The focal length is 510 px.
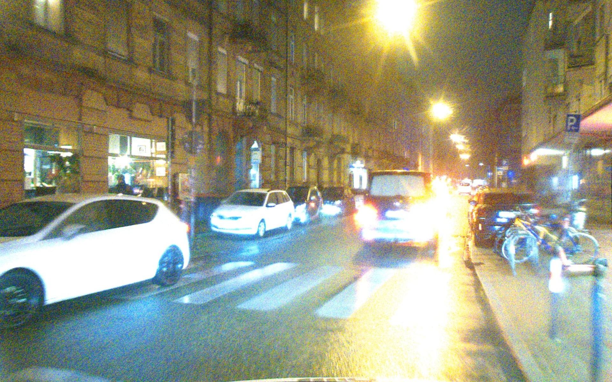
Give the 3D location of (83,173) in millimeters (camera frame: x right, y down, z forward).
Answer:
(-6631, -419, 15042)

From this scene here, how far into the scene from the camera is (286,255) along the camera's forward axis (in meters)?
11.4

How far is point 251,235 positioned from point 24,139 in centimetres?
668

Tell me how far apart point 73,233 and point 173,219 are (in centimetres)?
195

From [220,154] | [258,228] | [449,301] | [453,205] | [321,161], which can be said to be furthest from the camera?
[321,161]

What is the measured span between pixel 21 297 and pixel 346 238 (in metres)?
10.0

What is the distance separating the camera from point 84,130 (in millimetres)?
15019

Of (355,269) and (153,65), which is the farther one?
(153,65)

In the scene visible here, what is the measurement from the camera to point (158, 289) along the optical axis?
24.9ft

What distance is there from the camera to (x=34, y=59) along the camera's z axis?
1323cm

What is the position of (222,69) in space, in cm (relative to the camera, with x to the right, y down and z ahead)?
(-404, -518, 2366)

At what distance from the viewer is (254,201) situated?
16385 mm

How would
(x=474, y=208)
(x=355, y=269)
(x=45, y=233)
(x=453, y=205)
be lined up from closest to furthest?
(x=45, y=233)
(x=355, y=269)
(x=474, y=208)
(x=453, y=205)

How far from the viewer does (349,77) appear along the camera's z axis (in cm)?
4725

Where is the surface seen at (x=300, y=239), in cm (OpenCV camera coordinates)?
(-30, 144, 1511)

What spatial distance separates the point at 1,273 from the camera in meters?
5.42

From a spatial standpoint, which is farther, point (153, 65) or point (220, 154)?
point (220, 154)

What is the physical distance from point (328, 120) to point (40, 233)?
34972 millimetres

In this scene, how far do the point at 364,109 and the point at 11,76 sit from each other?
3880 centimetres

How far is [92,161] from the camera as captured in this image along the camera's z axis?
603 inches

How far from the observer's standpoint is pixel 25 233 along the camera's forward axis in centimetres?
589

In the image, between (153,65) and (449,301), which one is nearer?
(449,301)

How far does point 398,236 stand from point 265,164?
651 inches
